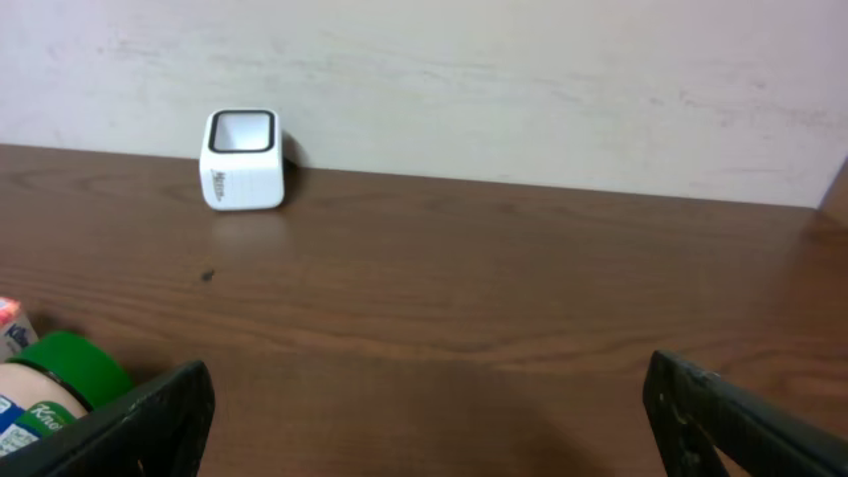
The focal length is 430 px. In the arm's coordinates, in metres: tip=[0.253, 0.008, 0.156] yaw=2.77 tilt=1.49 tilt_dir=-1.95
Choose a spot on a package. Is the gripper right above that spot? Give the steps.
Package: pixel (21, 329)
Where the gripper would land: below the picture
Error right in the picture ≈ -0.252 m
Error up in the picture ≈ 0.142 m
Picture right, in the arm's axes = (cos(yaw), sin(yaw)) = (cos(2.77), sin(2.77)) = (-0.932, 0.363)
Picture up, in the arm's axes = (-sin(yaw), cos(yaw)) = (-0.363, -0.932)
Move = error right * picture right + error up * picture up = -0.252 * (-0.932, 0.363) + 0.142 * (-0.363, -0.932) = (0.183, -0.224) m
Goal = tip + move = (0.253, 0.008) + (0.183, -0.224) = (0.436, -0.216) m
Length of the move = sqrt(0.183^2 + (-0.224)^2) = 0.289 m
Lined up (within 0.02 m)? 0.289 >= 0.02, so no
